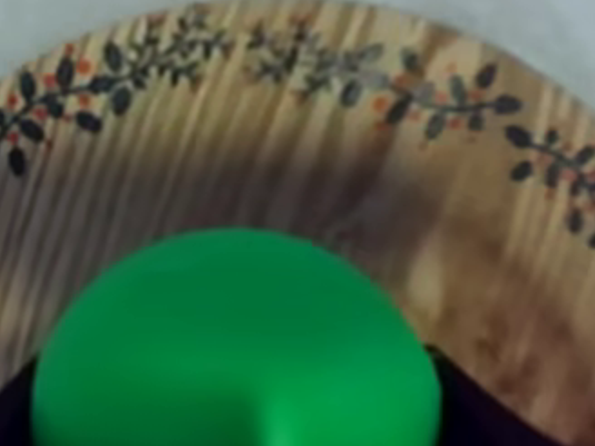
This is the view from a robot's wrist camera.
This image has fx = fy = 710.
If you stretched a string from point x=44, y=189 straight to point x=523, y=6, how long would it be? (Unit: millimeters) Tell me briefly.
Between point x=44, y=189 and point x=523, y=6, the distance is 165 mm.
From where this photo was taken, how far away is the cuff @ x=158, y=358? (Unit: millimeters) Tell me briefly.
I can't spot any cuff.
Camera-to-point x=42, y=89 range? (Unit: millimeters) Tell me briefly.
In this image, the depth of point x=42, y=89 is roughly 194 mm.
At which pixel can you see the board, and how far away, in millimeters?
x=158, y=153, 203 mm
